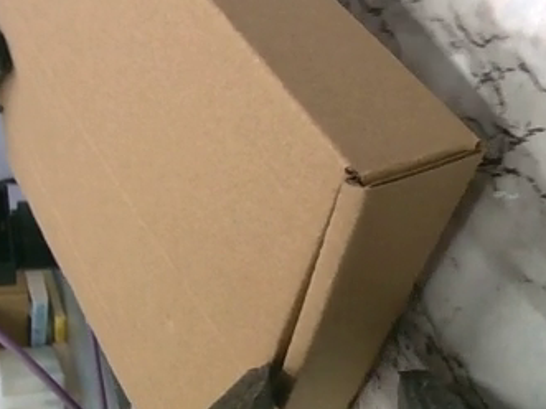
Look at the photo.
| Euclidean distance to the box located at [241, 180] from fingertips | 49 millimeters. |
